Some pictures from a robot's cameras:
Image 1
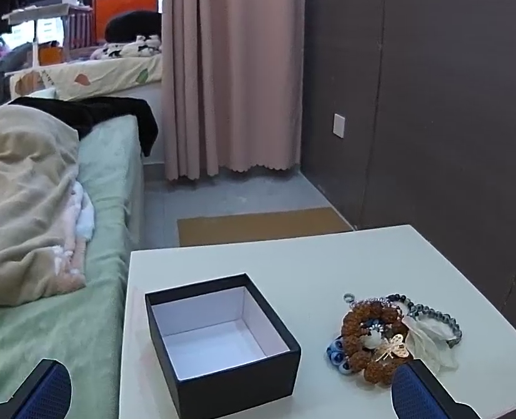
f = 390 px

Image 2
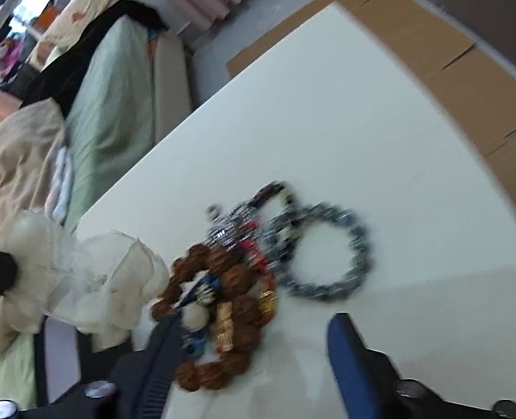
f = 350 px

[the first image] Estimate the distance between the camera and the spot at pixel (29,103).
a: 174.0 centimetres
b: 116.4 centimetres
b
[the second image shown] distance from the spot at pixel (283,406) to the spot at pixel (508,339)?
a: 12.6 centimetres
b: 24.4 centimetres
a
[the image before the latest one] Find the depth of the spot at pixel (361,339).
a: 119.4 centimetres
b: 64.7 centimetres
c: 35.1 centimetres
c
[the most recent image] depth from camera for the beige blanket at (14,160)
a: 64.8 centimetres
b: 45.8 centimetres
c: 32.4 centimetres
a
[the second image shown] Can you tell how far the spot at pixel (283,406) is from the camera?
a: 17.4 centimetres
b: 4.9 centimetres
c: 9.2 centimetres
a
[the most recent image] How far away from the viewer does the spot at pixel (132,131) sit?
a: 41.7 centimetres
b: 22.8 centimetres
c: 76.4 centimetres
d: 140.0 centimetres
c
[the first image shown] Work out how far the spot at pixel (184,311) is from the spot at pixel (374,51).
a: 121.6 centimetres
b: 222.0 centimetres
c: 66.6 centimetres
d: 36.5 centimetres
a
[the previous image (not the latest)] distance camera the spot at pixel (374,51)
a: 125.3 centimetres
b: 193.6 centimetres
a
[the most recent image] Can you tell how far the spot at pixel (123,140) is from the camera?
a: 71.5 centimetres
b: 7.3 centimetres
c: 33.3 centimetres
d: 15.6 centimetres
a
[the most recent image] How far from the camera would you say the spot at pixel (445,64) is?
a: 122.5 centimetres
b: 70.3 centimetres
b
